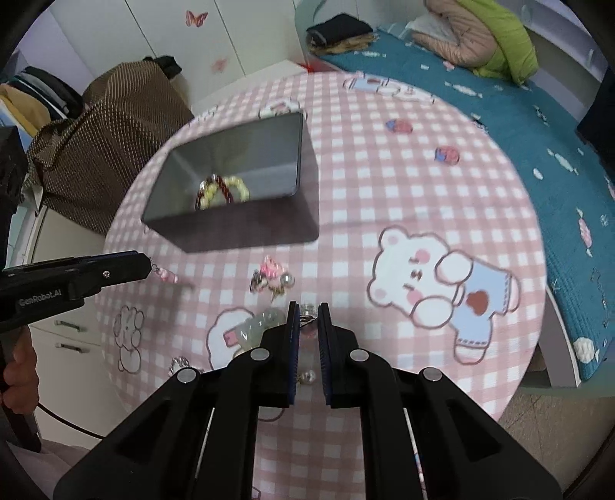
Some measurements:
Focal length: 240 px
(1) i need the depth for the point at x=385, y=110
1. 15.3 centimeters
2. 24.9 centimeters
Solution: 2
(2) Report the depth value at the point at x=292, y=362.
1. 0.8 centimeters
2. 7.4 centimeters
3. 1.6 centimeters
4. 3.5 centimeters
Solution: 2
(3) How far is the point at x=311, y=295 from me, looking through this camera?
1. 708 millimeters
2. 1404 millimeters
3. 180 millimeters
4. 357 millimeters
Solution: 3
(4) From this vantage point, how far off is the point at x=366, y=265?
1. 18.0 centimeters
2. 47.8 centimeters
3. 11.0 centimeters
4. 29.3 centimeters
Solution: 1
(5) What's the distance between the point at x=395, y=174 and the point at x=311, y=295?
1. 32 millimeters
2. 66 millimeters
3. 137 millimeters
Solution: 3
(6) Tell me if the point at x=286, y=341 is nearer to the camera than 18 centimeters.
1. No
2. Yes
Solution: 2
